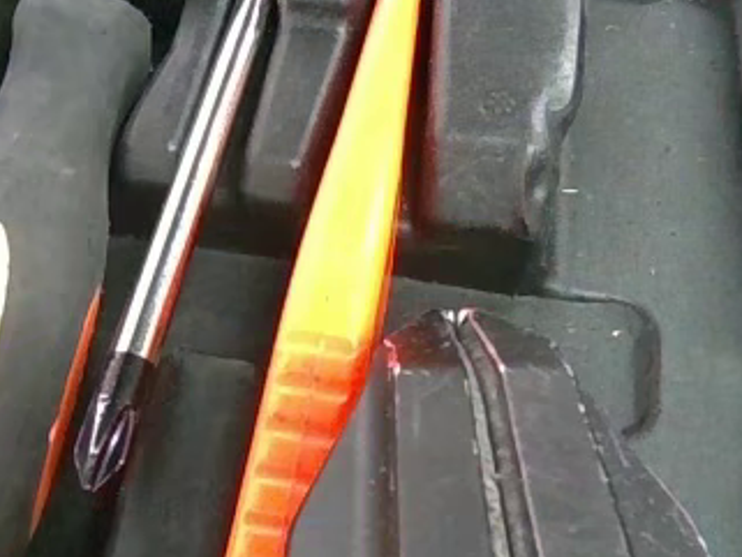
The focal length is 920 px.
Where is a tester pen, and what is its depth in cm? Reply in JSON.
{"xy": [315, 407], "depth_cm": 9.1}
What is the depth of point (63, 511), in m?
0.103
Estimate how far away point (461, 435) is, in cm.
9.0
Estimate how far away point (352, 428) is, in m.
0.101
